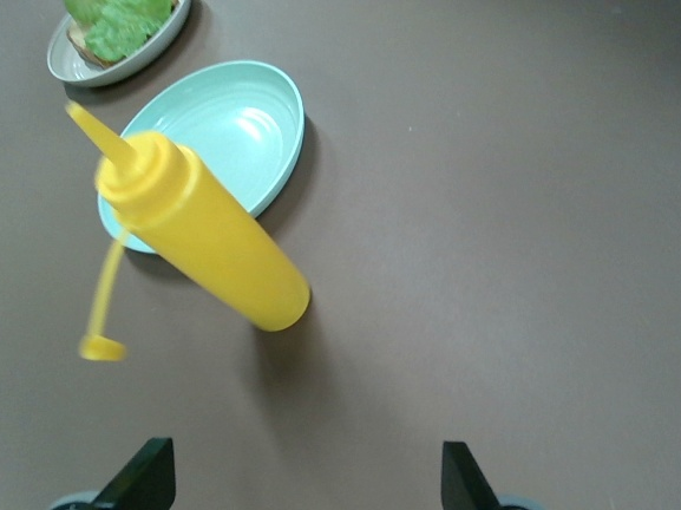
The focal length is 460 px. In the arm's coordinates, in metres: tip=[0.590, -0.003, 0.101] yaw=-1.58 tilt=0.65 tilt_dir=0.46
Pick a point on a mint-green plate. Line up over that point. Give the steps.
Mint-green plate: pixel (236, 111)
Where the gripper would land: (381, 469)
Offset right in the image ~ -0.120 m
Offset up in the image ~ 0.308 m
Image right, in the arm's axes = (cos(yaw), sin(yaw)) = (cos(-1.58), sin(-1.58)) = (-0.009, -1.000)
Image up, in the arm's axes = (-sin(yaw), cos(yaw)) = (1.000, -0.009)
Move = offset right * image right + offset up * image up = -0.120 * (-0.009, -1.000) + 0.308 * (1.000, -0.009) = (0.309, 0.117) m
Goal = tip + move = (0.590, -0.003) + (0.309, 0.117) = (0.899, 0.114) m
Length of the move = sqrt(0.309**2 + 0.117**2) = 0.330 m
Lined up before moving (within 0.02 m)? 0.330 >= 0.02, so no
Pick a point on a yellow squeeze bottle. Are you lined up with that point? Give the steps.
Yellow squeeze bottle: pixel (168, 200)
Where the gripper would land: (381, 469)
Offset right in the image ~ -0.054 m
Offset up in the image ~ 0.100 m
Image right, in the arm's axes = (cos(yaw), sin(yaw)) = (cos(-1.58), sin(-1.58)) = (-0.009, -1.000)
Image up, in the arm's axes = (-sin(yaw), cos(yaw)) = (1.000, -0.009)
Move = offset right * image right + offset up * image up = -0.054 * (-0.009, -1.000) + 0.100 * (1.000, -0.009) = (0.100, 0.053) m
Goal = tip + move = (0.590, -0.003) + (0.100, 0.053) = (0.690, 0.050) m
Length of the move = sqrt(0.100**2 + 0.053**2) = 0.113 m
Lined up (within 0.02 m)? 0.113 >= 0.02, so no
